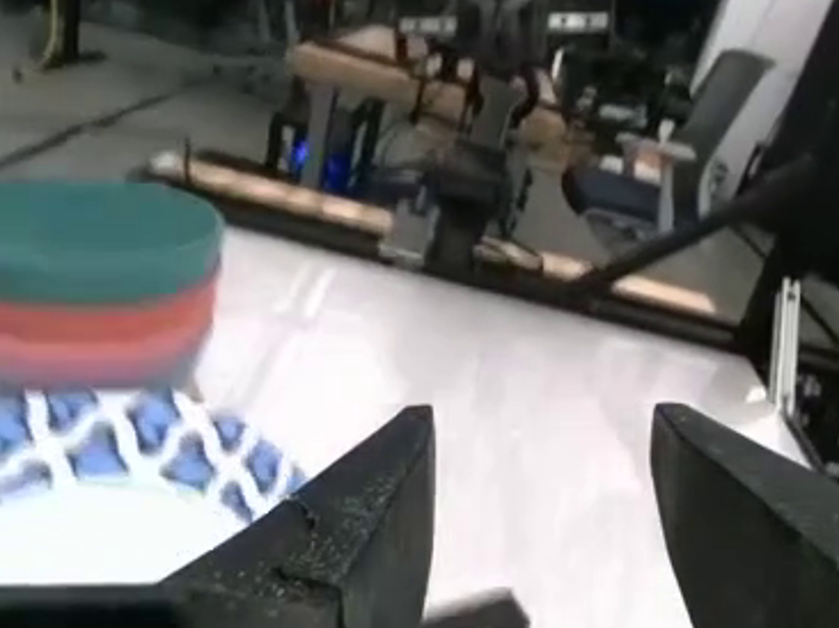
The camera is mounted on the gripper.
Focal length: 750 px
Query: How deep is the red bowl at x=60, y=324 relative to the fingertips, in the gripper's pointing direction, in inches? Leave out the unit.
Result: 7.7
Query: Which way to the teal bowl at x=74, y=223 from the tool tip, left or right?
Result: left
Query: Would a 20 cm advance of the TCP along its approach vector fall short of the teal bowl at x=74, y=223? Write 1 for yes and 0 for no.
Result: 1
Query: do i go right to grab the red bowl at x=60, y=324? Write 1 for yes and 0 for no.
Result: 0
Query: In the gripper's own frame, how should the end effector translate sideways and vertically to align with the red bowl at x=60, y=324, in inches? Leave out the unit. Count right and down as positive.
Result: [-7.4, 2.2]
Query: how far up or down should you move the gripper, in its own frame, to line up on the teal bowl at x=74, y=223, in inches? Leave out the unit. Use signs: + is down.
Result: 1.3
